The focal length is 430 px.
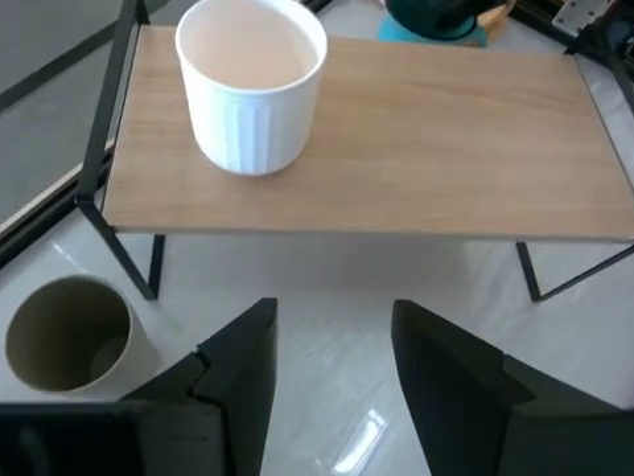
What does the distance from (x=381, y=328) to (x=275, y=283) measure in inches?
4.53

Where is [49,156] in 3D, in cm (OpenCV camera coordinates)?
(-95.4, -28.9, 147.5)

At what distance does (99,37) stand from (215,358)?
6.976 ft

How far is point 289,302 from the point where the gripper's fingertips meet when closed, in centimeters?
32.3

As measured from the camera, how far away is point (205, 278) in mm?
426

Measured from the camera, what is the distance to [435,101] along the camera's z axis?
0.369 m

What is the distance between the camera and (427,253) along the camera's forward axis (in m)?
0.476

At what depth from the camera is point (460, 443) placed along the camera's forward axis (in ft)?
0.237

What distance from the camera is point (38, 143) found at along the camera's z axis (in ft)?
4.916

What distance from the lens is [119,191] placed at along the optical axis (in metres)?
0.287

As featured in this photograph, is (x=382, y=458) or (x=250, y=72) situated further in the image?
(x=382, y=458)

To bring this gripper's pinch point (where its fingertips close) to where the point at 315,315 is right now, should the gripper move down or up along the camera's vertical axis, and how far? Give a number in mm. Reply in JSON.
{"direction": "down", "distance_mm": 57}

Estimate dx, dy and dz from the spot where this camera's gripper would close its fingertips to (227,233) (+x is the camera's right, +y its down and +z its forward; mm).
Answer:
(-67, -23, 182)

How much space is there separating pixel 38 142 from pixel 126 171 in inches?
59.93

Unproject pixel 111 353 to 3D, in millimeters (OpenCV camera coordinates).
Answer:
(-188, 106, 379)

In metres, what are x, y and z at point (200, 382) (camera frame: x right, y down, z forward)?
(-0.017, 0.021, 0.062)

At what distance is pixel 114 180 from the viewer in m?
0.290

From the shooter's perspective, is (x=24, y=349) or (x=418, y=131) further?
(x=418, y=131)

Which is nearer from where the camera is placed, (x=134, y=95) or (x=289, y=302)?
(x=134, y=95)

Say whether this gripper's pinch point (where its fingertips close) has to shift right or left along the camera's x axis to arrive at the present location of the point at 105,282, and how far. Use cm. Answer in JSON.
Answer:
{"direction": "left", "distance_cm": 14.6}

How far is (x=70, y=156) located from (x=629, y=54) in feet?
5.186

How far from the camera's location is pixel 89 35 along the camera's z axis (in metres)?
1.780

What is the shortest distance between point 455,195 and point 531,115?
4.80 inches

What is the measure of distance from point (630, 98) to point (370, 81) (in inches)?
8.23

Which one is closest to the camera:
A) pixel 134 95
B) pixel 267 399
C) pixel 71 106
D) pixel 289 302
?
pixel 267 399

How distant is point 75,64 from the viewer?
1695 millimetres

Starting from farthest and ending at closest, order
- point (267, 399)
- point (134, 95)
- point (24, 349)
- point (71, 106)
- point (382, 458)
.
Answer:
point (71, 106), point (382, 458), point (134, 95), point (24, 349), point (267, 399)
